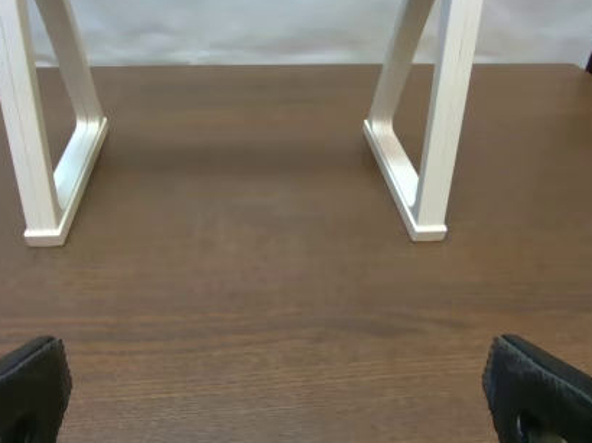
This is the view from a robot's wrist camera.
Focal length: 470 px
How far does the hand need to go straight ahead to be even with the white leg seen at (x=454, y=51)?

Approx. 9.8 inches.

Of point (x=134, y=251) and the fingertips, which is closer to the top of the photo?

Point (x=134, y=251).

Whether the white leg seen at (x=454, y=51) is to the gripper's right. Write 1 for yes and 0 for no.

1

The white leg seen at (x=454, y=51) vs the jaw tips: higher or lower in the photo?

Higher.

